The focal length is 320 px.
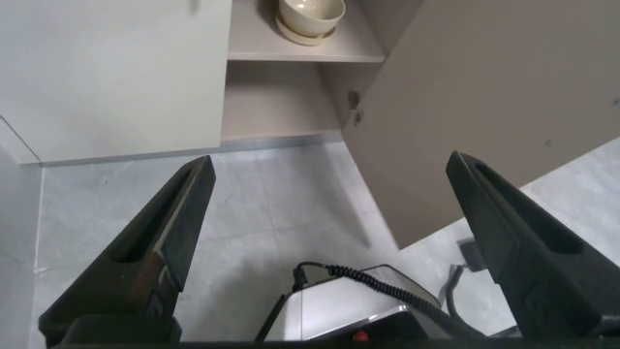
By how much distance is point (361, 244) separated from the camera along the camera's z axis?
971 mm

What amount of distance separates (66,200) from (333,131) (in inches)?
28.89

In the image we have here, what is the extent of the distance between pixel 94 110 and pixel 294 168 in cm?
56.1

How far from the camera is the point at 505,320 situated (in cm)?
98.6

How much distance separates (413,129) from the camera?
29.16 inches

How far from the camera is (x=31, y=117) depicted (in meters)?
0.594

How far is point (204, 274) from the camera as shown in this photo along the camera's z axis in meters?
0.801

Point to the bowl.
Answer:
(310,12)

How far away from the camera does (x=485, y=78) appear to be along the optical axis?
22.21 inches

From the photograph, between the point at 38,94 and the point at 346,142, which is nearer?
the point at 38,94

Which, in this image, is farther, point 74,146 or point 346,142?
point 346,142

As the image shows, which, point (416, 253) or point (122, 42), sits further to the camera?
point (416, 253)

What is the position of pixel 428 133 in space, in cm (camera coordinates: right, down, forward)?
(26.9, -10.0, 70.6)

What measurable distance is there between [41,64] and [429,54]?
2.278 feet

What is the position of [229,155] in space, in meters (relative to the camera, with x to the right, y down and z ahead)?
(-0.243, -0.070, 0.979)

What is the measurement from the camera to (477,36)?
555mm

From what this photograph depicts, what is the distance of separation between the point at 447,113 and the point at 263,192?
0.548 meters

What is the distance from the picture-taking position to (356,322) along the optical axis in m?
0.611
